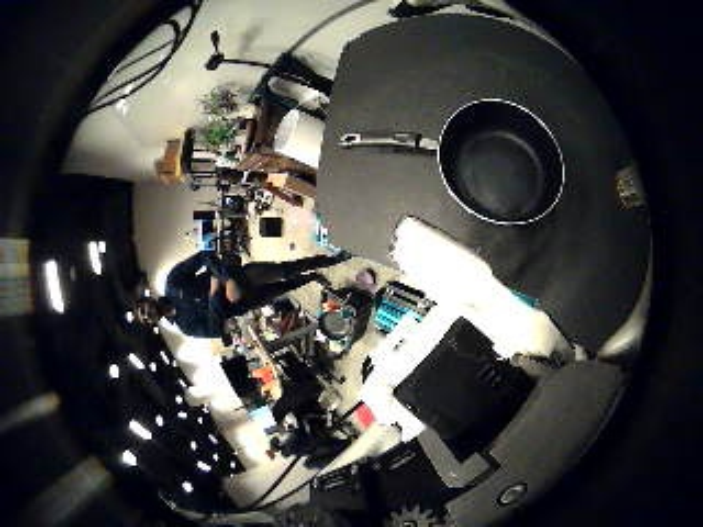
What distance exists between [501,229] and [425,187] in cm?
17.1

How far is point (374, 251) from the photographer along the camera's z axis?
41.9cm

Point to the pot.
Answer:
[501,161]

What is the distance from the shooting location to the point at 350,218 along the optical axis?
0.462 meters

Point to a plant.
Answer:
(220,110)

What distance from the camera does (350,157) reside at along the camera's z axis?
43.6 cm

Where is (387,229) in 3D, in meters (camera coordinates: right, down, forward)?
(0.091, -0.073, 0.388)

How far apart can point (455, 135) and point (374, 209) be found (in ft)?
0.800

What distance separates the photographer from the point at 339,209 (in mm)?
485

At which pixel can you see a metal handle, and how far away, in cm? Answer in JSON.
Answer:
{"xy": [387, 141], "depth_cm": 23.8}

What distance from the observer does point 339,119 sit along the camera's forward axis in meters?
0.445

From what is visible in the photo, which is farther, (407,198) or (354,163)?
(354,163)

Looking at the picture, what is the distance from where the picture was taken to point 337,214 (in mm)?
493

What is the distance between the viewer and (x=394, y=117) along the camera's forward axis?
0.328 m

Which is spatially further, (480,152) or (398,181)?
(398,181)

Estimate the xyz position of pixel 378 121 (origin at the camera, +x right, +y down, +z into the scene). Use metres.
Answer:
(0.078, -0.361, 0.357)

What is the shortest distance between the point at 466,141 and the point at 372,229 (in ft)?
0.940

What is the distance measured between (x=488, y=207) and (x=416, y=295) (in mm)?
283

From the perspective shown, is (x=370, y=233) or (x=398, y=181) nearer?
(x=398, y=181)

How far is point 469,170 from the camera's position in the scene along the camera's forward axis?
0.803 ft
